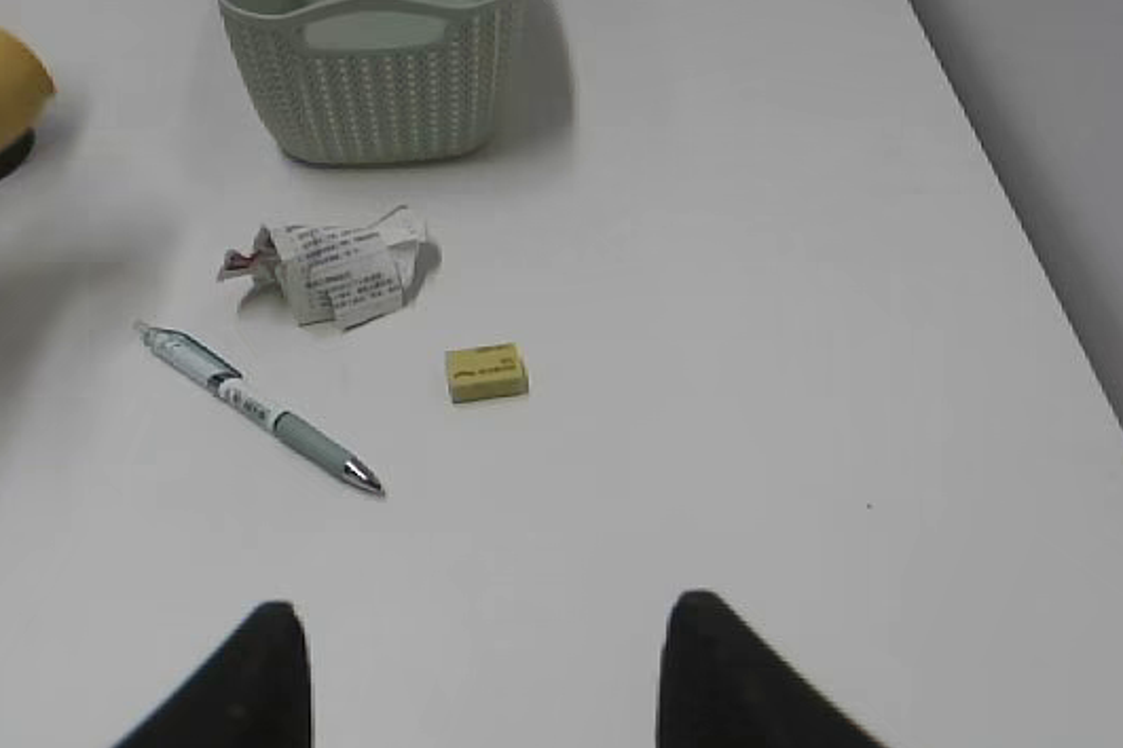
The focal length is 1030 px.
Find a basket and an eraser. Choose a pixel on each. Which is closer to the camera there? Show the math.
Basket: pixel (356, 77), depth ≈ 48.7 cm
Eraser: pixel (483, 372), depth ≈ 43.9 cm
Compare the depths: 43.9 < 48.7
Closer: eraser
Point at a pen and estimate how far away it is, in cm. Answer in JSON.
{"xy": [178, 349], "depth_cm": 45.4}
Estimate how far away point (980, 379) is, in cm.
44.4
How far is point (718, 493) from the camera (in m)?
0.411
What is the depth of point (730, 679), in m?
0.096
